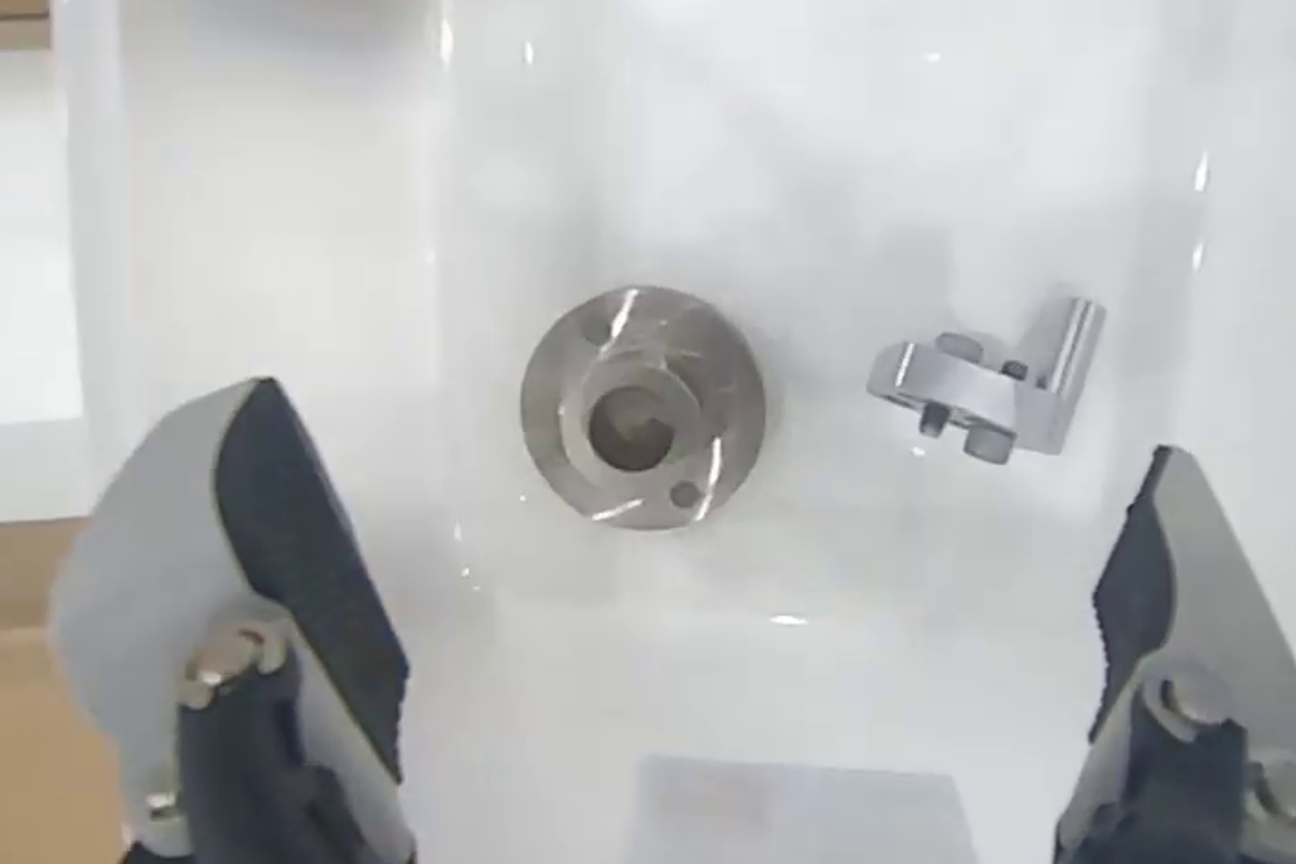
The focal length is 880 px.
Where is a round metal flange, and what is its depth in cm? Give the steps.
Position in the image: (644, 392)
Edges: (557, 321), (730, 494)
Span in pixels = sqrt((730 - 557)**2 + (494 - 321)**2) = 245 px
True span ~ 5.4 cm
Depth = focal length * true span / span in pixels = 880 * 5.4 / 245 = 19.4 cm
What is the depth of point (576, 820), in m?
0.230
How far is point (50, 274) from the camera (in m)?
0.214
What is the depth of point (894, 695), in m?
0.217
